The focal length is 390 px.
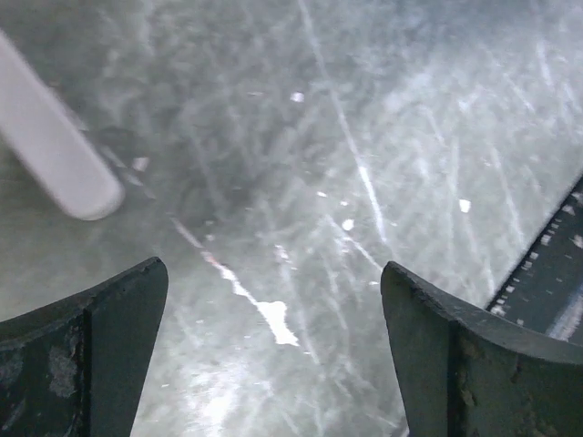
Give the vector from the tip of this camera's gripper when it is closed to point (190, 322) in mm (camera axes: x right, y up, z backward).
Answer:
(-54, -45, -89)

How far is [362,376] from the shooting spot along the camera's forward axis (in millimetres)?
277

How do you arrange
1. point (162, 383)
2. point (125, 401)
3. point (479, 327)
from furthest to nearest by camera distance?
point (162, 383), point (125, 401), point (479, 327)

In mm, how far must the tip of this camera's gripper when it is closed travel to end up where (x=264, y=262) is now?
108

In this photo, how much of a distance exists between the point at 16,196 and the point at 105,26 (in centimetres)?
11.0

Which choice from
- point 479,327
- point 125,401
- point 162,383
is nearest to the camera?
point 479,327

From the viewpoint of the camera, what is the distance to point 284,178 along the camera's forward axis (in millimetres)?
263

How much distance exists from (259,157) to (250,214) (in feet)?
0.123

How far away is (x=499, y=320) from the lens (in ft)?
0.291

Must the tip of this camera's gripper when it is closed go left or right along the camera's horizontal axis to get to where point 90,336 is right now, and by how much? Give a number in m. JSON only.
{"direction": "left", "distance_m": 0.041}

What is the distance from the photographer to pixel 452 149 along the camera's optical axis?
313 millimetres

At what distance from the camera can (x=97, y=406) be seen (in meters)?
0.096

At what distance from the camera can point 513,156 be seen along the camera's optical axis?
0.337m

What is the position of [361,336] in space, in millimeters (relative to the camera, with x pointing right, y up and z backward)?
(49, -84, -278)

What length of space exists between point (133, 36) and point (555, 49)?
0.364 meters

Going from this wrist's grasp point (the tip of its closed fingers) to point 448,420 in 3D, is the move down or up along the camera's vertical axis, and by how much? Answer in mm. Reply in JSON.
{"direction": "down", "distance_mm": 26}

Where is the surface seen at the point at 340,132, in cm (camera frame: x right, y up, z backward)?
(3.4, 6.1, -27.9)

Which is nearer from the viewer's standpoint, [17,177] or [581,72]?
[17,177]

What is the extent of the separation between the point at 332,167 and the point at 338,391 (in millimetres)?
155

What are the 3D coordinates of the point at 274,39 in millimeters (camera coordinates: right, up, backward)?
(-11, 121, -265)

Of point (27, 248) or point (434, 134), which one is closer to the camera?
point (27, 248)

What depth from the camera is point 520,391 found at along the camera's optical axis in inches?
2.37

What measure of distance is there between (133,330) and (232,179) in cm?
14.6

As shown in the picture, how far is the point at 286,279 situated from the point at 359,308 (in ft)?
0.194

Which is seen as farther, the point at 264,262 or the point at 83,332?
the point at 264,262

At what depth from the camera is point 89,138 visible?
0.223 meters

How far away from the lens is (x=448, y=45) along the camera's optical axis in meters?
0.317
